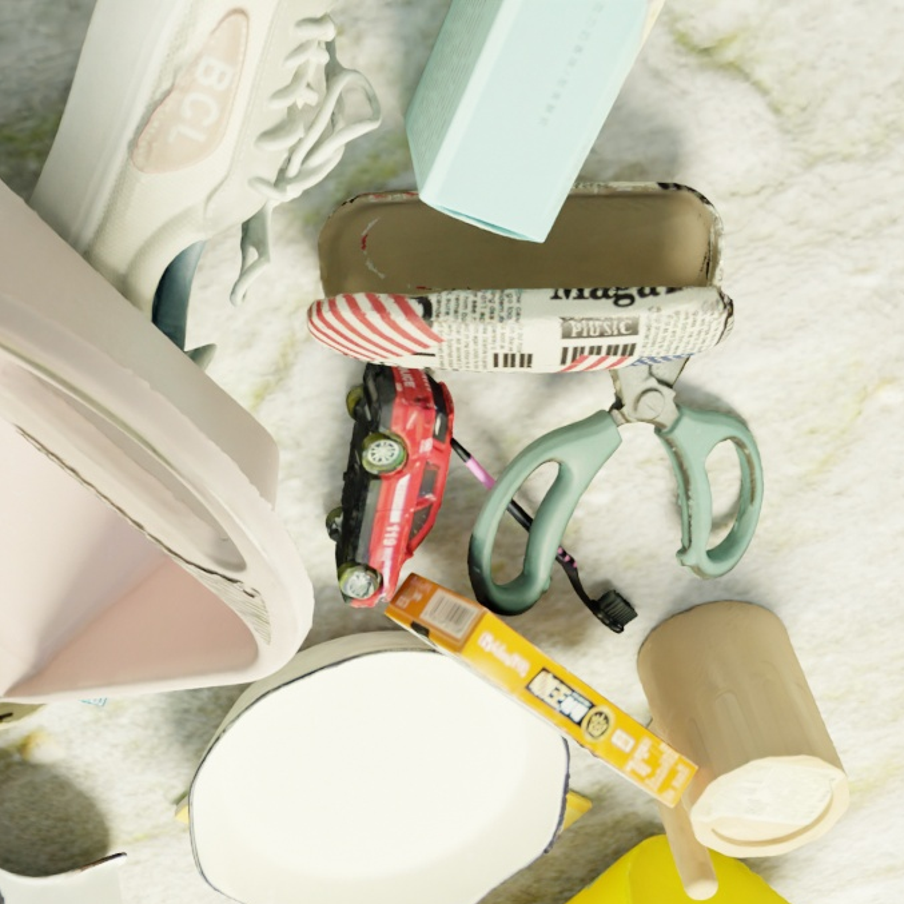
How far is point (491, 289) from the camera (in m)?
0.434
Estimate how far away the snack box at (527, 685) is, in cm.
58.0
